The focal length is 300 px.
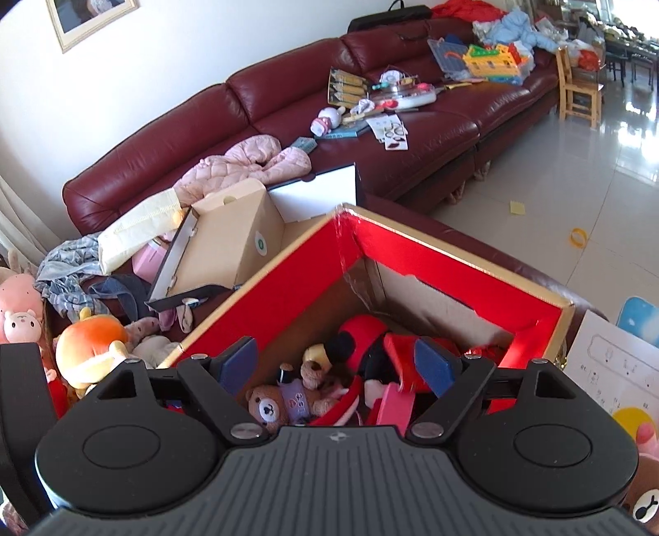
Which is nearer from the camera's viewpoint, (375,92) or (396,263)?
(396,263)

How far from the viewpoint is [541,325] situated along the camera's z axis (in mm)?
211

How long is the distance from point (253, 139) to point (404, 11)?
57.94 inches

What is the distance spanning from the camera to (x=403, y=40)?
1.480 meters

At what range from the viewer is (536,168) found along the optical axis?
142.6cm

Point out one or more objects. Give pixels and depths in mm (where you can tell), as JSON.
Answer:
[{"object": "maroon sofa", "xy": [433, 157], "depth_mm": 1088}, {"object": "pink block", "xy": [393, 406], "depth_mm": 296}, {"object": "orange plush", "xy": [88, 351], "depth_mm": 434}, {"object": "pink plush", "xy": [18, 318]}, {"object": "open cardboard box", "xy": [230, 239], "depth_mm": 615}]

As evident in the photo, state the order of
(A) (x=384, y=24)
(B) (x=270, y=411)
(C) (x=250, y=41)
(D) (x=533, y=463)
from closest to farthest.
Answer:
(D) (x=533, y=463) → (B) (x=270, y=411) → (C) (x=250, y=41) → (A) (x=384, y=24)

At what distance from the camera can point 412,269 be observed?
32.1 centimetres

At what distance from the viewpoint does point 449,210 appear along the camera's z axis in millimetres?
1369

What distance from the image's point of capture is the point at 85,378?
0.431m

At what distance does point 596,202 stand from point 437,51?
4.255ft

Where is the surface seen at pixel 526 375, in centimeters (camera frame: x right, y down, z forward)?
(5.4, 3.1, 7.4)

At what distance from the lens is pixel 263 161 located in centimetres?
119.6

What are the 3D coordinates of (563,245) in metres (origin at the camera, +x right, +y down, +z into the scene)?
(0.935, -0.092, 1.039)

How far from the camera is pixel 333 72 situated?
4.393 ft

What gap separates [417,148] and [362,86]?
0.623 meters

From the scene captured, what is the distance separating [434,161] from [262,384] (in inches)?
40.76

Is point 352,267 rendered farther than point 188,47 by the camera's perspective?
No
